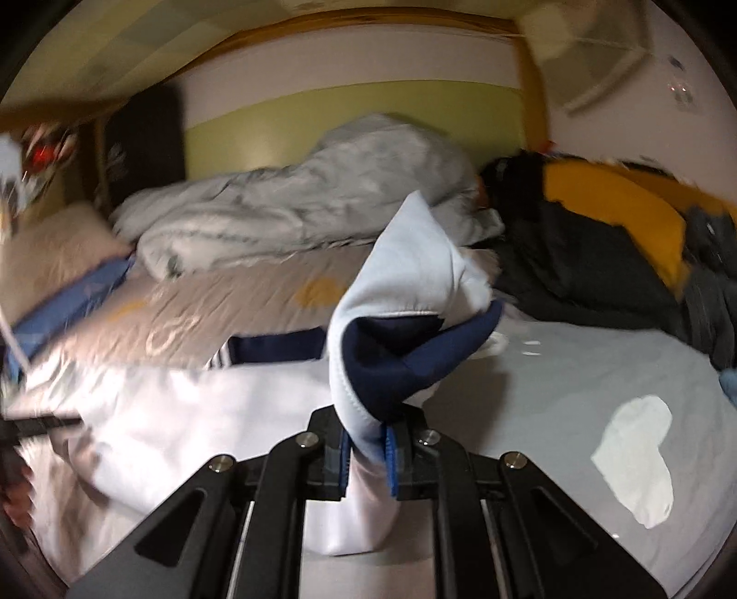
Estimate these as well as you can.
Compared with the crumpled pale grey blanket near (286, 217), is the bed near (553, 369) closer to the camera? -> yes
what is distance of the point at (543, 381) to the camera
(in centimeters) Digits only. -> 24.1
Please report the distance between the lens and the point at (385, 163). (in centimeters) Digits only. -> 62.2
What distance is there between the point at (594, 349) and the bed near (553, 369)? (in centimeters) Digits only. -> 7.9
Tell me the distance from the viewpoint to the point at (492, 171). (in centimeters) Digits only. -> 81.2
